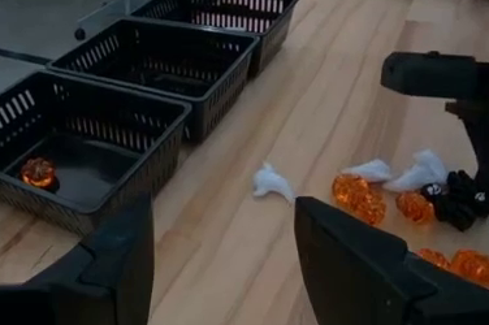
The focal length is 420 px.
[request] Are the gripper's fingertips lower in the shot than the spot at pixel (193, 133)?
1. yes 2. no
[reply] 1. yes
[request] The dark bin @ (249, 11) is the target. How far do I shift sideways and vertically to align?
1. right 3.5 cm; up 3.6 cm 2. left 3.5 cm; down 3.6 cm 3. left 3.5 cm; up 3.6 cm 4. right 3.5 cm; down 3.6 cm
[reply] 1. right 3.5 cm; up 3.6 cm
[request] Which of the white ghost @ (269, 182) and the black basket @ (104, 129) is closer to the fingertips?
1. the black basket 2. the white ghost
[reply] 2. the white ghost
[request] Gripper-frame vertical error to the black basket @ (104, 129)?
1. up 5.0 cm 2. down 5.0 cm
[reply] 2. down 5.0 cm
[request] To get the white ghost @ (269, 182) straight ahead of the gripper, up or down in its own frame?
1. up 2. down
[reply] 2. down
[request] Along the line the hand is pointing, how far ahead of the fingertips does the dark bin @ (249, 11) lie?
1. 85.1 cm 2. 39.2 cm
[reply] 2. 39.2 cm
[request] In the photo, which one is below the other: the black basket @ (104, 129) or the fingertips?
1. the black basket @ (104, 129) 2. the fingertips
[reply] 2. the fingertips
